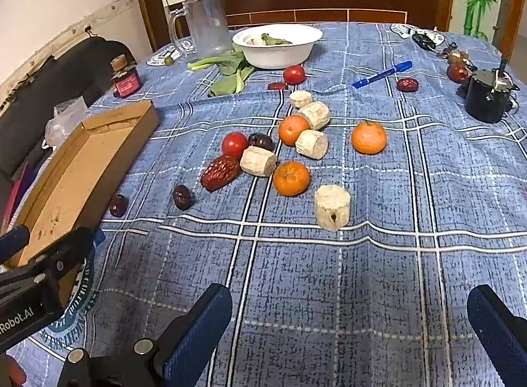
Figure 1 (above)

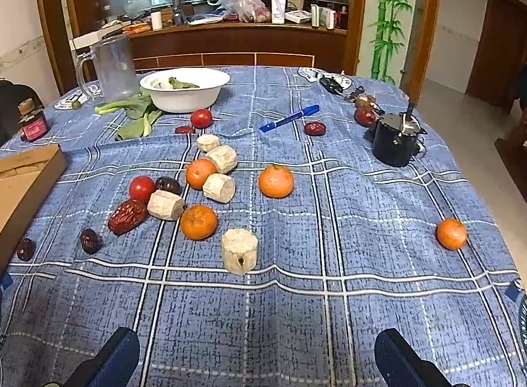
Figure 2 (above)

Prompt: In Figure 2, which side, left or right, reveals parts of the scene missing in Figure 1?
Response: right

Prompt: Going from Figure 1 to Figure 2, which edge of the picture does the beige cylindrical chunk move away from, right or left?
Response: right

